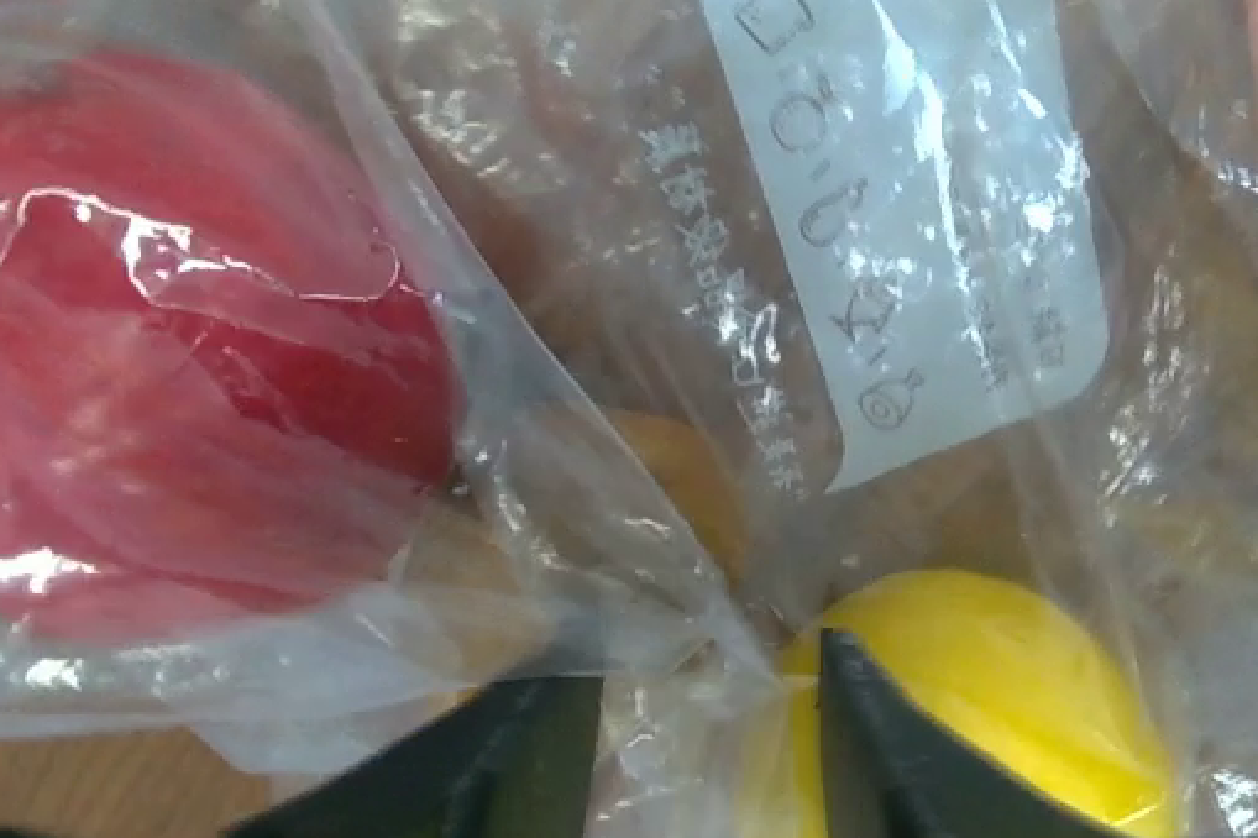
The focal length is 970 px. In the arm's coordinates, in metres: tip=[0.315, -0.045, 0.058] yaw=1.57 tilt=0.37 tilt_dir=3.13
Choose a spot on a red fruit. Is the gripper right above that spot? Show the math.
Red fruit: pixel (208, 389)
Where the gripper would land: (713, 525)
Error right in the image ≈ -0.066 m
Error up in the image ≈ 0.041 m
Image right, in the arm's axes = (cos(yaw), sin(yaw)) = (cos(1.57), sin(1.57)) = (0.001, 1.000)
Image up, in the arm's axes = (-sin(yaw), cos(yaw)) = (-1.000, 0.001)
Move = error right · image right + error up · image up = -0.066 · (0.001, 1.000) + 0.041 · (-1.000, 0.001) = (-0.041, -0.066) m
Target = tip + move = (0.315, -0.045) + (-0.041, -0.066) = (0.274, -0.111) m
Length of the move = √((-0.041)² + (-0.066)²) = 0.078 m
Lined up (within 0.02 m)? 0.078 ≥ 0.02, so no
